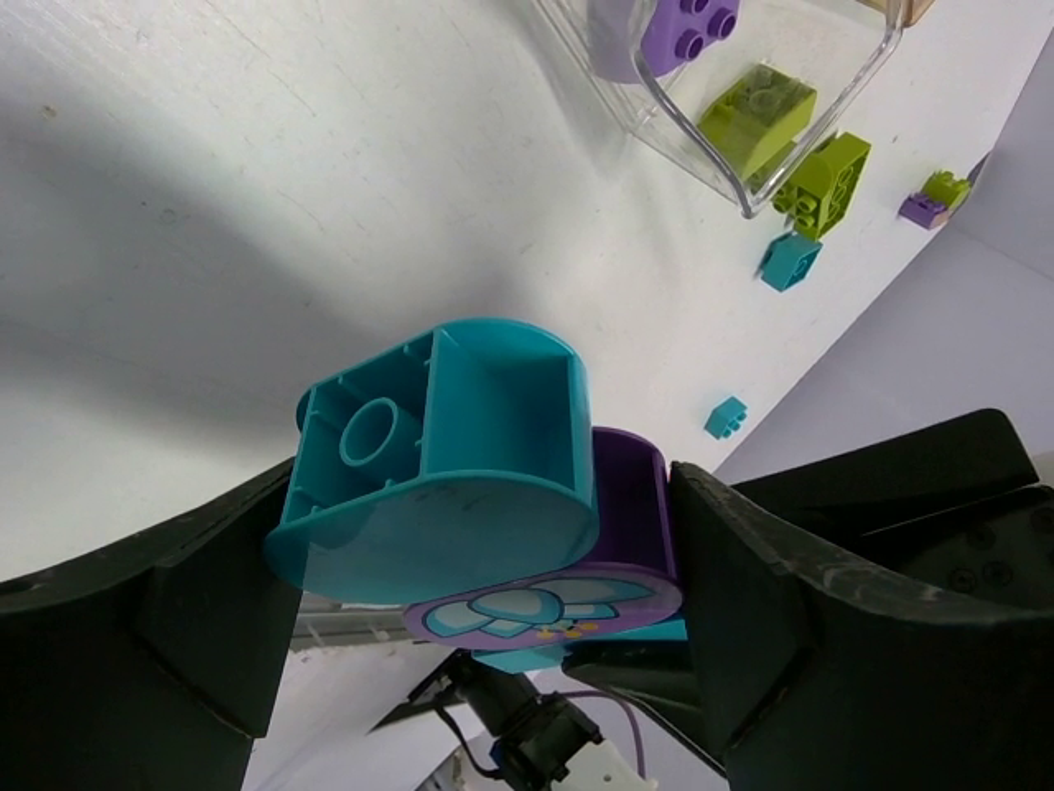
(1) To stop the cyan lego at (440,485) from being pushed sideways into the purple brick at (919,210), which side of the cyan lego at (440,485) should a stopper go on, right or left, as the camera sees it?
A) left B) right
Solution: B
(2) If you widened the canvas to add room next to the purple brick at (919,210) on the side away from the cyan lego at (440,485), which edge would you extend, right or left?
A) left B) right
Solution: B
(3) If a waterline drawn on the image rose steadily from its bottom edge, which of the purple brick at (919,210) or the cyan lego at (440,485) would it reach first?
A) the purple brick B) the cyan lego
Solution: B
(4) Pulled directly away from the camera, would the purple brick at (919,210) lead the way ahead of the cyan lego at (440,485)?
A) yes B) no
Solution: A
